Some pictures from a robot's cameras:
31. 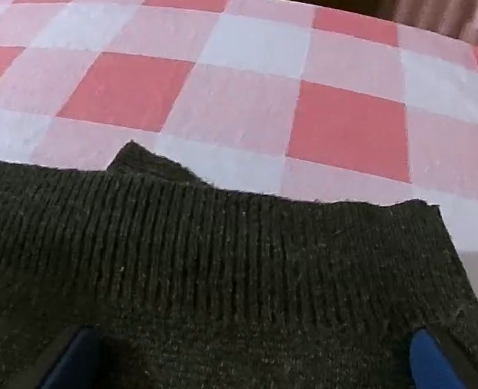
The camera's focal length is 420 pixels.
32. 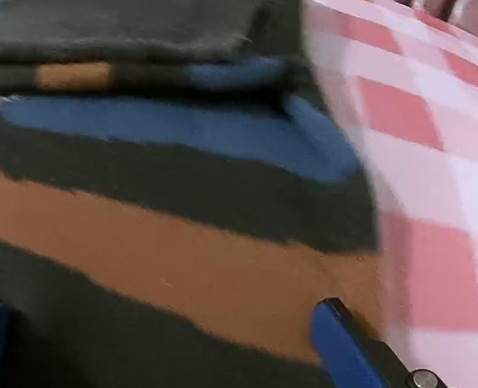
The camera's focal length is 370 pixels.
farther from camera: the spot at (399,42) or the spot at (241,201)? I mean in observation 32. The spot at (399,42) is the farther one.
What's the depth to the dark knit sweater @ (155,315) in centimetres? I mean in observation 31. Estimated at 11.7cm.
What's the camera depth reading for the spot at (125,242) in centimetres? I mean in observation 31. 12.6cm or so.
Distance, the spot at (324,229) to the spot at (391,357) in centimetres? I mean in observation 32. It comes to 7.2cm.
